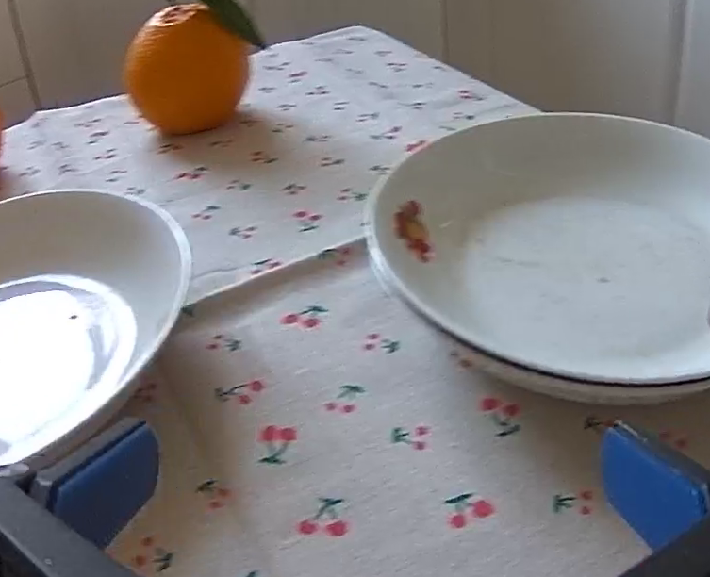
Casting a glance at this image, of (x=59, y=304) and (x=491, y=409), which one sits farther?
(x=59, y=304)

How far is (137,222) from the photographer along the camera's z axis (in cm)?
29.5

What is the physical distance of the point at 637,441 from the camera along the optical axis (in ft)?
0.39

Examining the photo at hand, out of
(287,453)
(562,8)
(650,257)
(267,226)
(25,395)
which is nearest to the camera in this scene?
(287,453)

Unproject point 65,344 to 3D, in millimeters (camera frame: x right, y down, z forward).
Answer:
(-119, 24, 271)

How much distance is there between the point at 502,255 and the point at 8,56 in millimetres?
934

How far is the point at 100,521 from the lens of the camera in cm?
10.8

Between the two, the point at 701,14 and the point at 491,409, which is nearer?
the point at 491,409

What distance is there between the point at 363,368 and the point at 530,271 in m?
0.08

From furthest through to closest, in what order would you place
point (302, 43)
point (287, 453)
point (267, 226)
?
point (302, 43) > point (267, 226) > point (287, 453)

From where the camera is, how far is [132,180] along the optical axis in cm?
38.9

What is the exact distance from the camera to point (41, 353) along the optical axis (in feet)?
0.88

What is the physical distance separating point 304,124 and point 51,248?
0.601ft

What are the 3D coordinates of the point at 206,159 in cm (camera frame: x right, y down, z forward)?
(-8.7, -7.5, 40.2)

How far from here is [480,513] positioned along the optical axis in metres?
0.20

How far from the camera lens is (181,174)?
0.39 meters

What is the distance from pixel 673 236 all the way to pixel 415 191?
0.12 m

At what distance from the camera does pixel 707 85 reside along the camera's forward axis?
787 mm

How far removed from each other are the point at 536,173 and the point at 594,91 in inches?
30.10

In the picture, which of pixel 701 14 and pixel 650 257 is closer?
pixel 650 257

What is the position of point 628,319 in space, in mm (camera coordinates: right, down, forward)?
(102, 12, 249)

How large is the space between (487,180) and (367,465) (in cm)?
15.2

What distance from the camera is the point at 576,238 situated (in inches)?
11.34
